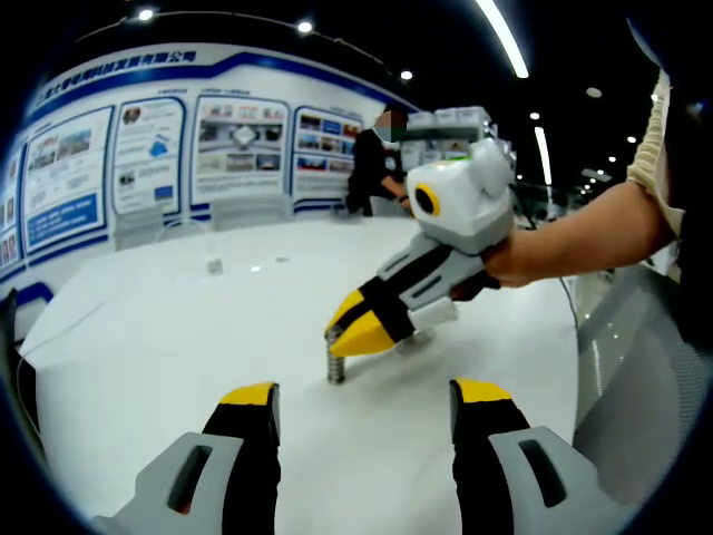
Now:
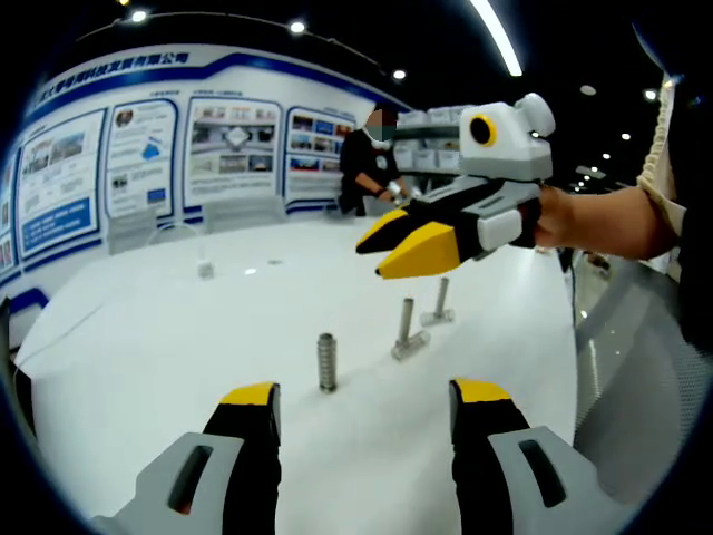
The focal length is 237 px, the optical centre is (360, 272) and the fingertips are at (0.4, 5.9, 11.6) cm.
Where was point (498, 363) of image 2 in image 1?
[501, 362]
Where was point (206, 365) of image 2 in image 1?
[212, 360]
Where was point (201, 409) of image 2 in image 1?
[205, 404]
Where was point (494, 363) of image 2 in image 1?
[497, 361]
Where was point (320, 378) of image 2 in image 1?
[328, 370]
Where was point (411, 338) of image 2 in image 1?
[417, 334]
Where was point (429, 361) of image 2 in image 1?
[434, 357]
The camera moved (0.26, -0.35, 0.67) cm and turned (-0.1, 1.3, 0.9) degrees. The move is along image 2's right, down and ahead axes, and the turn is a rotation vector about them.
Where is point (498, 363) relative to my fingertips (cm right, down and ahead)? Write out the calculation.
In image 1: (501, 362)
Lens distortion: too large to triangulate
Depth ≈ 21.7 cm
Right of the camera ≈ 15.4 cm
Down from the camera ≈ 10.2 cm
Offset = (right, down, depth) - fingertips = (15.4, 10.2, 21.7) - (0.4, 5.9, 11.6) = (15.0, 4.3, 10.1) cm
Between the fingers? no
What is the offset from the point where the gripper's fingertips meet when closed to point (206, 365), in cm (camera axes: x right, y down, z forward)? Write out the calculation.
In image 1: (212, 360)
Lens distortion: too large to triangulate
Depth ≈ 19.4 cm
Right of the camera ≈ -15.9 cm
Down from the camera ≈ 9.6 cm
Offset = (right, down, depth) - fingertips = (-15.9, 9.6, 19.4) - (0.4, 5.9, 11.6) = (-16.3, 3.7, 7.8) cm
Between the fingers? no
